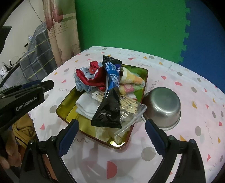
[request] what is distance of the upturned steel bowl @ (163, 107) to the camera
[reply] 166 mm
[request] what is distance of point (69, 43) to the camera
[reply] 508 mm
[request] what is distance of the black-and-blue snack packet @ (111, 93) to the camera
[reply] 128 mm
[request] what is distance of the folded white cloth @ (87, 105) to the camera
[reply] 206 mm
[request] what is distance of the striped pastel towel @ (133, 81) to the camera
[reply] 170 mm
[request] what is distance of point (158, 105) to the camera
[reply] 172 mm
[request] Need depth of the gold tray @ (63, 111) from the camera.
[reply] 199 mm
[request] Need depth of point (140, 128) from the camera.
[reply] 182 mm
